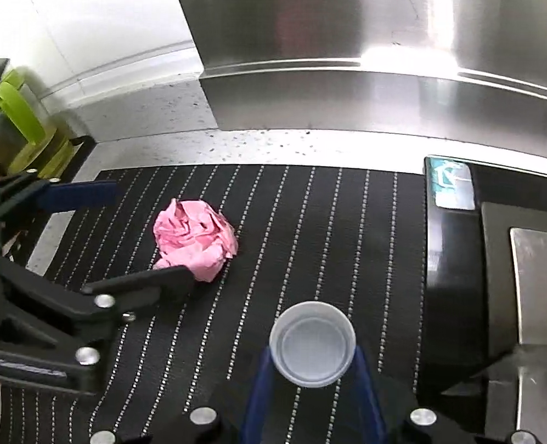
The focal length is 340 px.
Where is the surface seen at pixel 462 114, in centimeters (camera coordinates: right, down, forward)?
(14.1, -8.8, 22.1)

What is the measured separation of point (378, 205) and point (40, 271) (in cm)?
29.9

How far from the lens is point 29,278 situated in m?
0.109

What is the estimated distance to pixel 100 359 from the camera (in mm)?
97

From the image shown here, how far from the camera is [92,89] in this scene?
0.304 meters

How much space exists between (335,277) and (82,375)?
14.6 centimetres

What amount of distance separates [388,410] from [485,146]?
0.789ft

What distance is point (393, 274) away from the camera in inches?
7.34

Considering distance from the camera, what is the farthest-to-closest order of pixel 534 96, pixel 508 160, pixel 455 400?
1. pixel 508 160
2. pixel 534 96
3. pixel 455 400

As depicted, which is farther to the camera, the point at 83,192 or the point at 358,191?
the point at 358,191

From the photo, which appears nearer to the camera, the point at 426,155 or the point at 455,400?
the point at 455,400

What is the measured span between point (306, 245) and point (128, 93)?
229 mm

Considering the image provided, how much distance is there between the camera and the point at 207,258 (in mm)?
193

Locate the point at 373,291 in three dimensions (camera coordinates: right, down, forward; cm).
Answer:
(5.7, 3.9, 18.3)

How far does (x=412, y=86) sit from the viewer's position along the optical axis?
0.720ft

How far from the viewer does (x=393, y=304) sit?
17.6cm

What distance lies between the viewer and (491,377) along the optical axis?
0.127 metres
